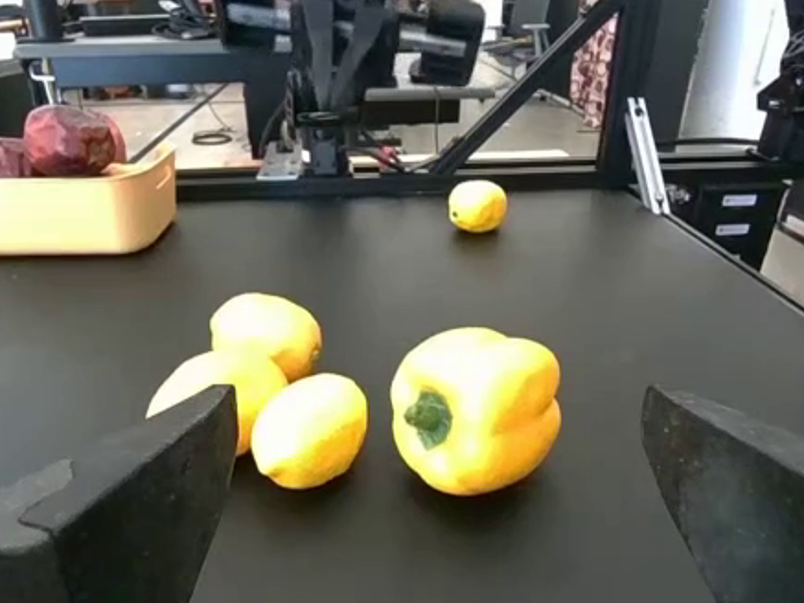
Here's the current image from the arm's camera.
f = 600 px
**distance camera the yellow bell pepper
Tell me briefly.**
I'd estimate 28 cm.

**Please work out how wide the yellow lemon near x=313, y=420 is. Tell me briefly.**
About 6 cm.

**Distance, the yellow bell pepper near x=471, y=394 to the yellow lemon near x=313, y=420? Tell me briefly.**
8 cm

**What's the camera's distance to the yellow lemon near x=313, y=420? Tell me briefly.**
It's roughly 29 cm from the lens.

